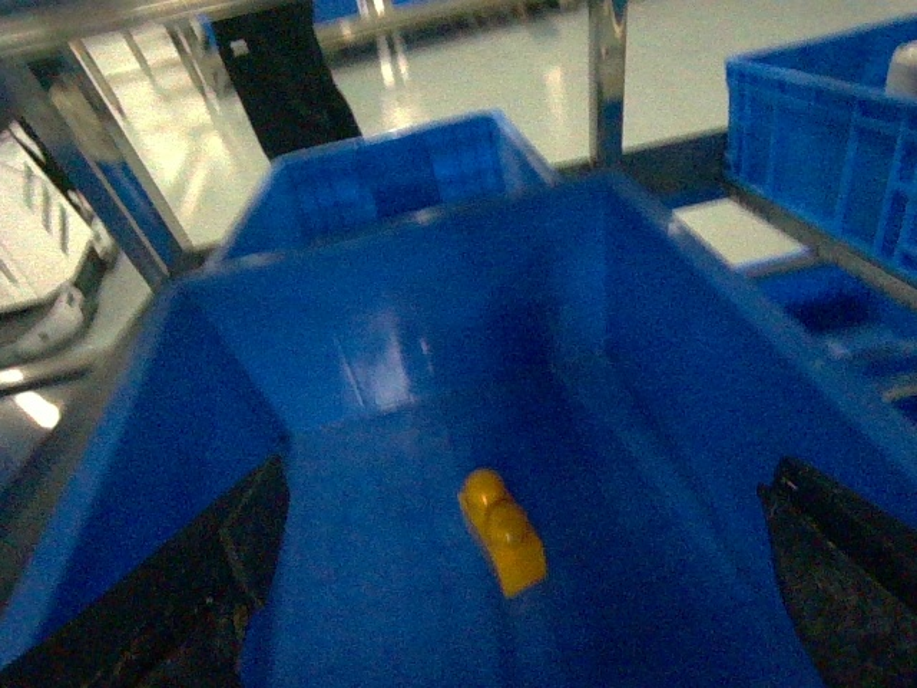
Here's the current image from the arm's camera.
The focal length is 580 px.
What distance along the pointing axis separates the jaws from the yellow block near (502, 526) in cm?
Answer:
17.1 cm.
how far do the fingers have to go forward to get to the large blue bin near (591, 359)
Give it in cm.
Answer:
37.4 cm.
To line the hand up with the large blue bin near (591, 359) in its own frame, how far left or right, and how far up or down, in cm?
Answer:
Right 10.5 cm, down 19.9 cm.
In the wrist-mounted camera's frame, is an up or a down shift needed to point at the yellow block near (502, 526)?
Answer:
Down.
